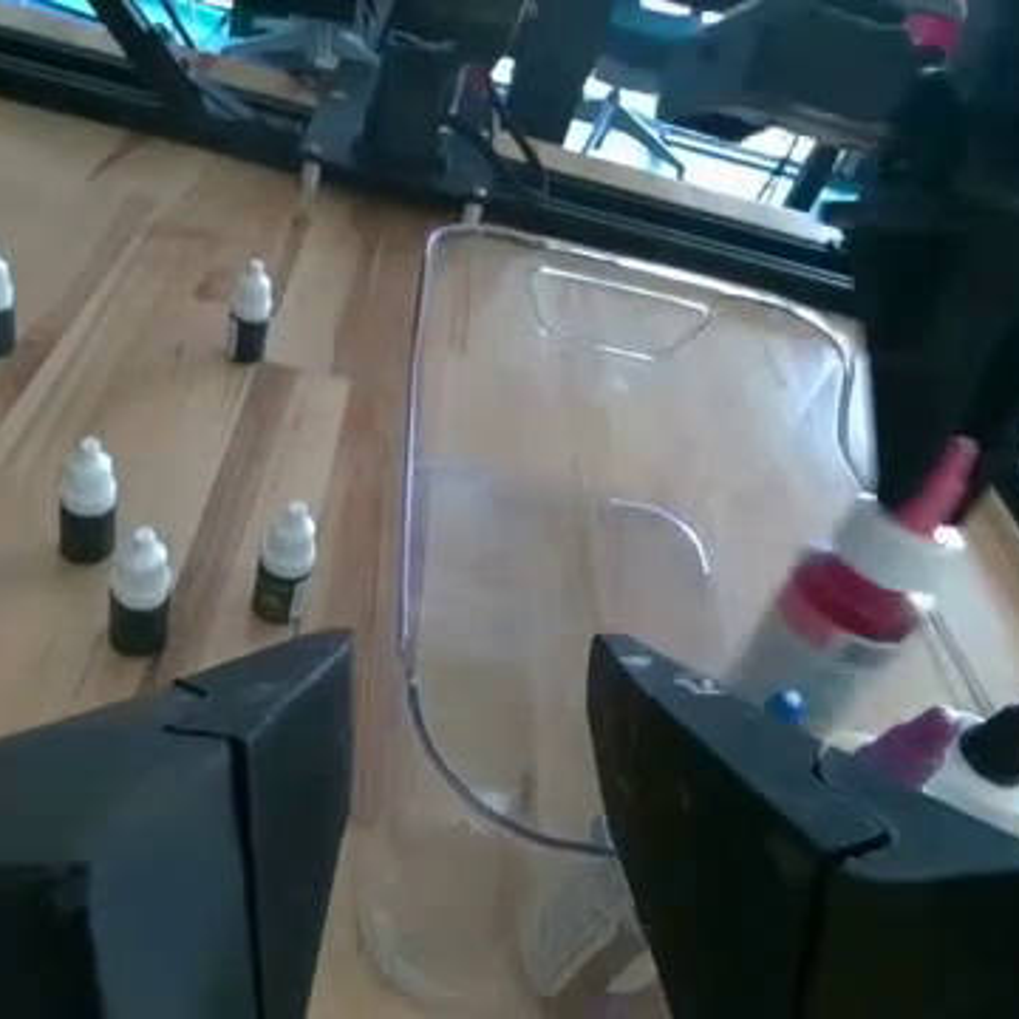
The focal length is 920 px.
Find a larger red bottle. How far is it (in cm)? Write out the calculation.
Location: (853, 595)
Edge pixels: (793, 690), (959, 440)
Size in pixels = sqrt((959 - 793)**2 + (690 - 440)**2) = 300 px
Physical size ~ 7.6 cm
Distance = focal length * physical size / size in pixels = 920 * 7.6 / 300 = 23.3 cm
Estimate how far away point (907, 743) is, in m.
0.191
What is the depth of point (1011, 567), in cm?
45.6
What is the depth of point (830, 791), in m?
0.067
